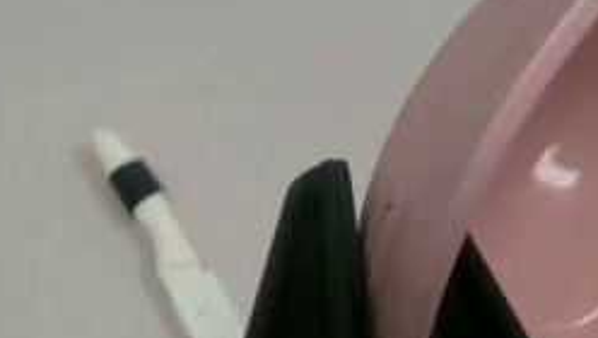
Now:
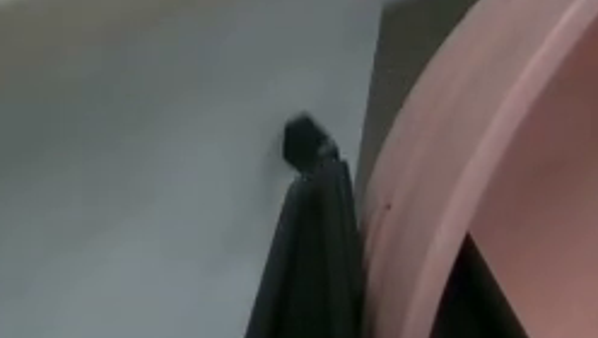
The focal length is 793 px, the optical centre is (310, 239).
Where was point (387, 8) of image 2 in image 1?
out of view
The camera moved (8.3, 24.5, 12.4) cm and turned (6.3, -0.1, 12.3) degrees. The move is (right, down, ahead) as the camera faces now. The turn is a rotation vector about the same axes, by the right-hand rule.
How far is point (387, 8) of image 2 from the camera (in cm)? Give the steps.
Same point in image 1: out of view, so can't triangulate
Depth by eye: about 31.6 cm
